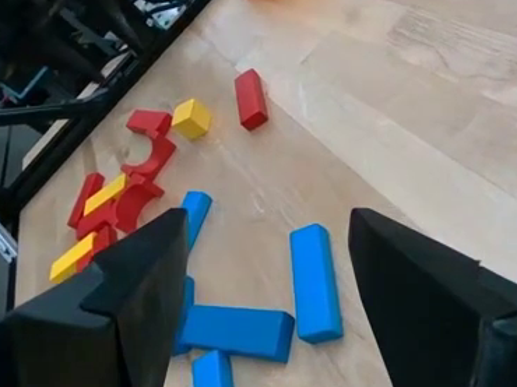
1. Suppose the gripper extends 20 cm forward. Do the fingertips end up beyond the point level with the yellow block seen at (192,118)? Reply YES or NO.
NO
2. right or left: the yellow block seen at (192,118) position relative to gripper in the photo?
left
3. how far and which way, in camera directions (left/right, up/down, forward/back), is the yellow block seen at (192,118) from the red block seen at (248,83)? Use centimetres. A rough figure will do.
6 to the left; 4 down; 2 forward
